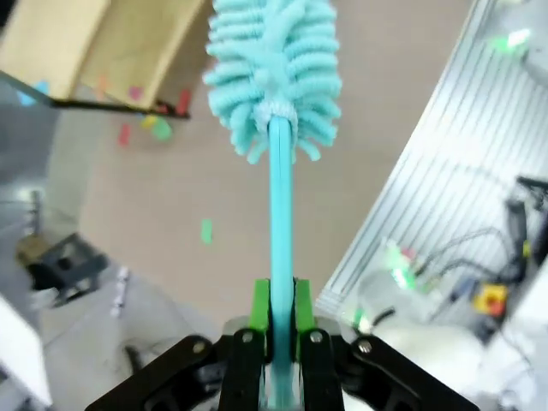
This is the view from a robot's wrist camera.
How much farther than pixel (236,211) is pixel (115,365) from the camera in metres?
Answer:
approx. 1.432 metres
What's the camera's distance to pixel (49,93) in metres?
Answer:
approx. 0.258 metres
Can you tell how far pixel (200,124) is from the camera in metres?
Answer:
approx. 0.585 metres
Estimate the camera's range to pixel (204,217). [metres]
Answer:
approx. 0.628 metres
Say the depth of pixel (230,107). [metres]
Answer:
approx. 0.141 metres
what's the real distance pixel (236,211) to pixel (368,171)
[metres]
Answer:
approx. 0.266 metres
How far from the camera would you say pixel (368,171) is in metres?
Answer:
approx. 0.559 metres
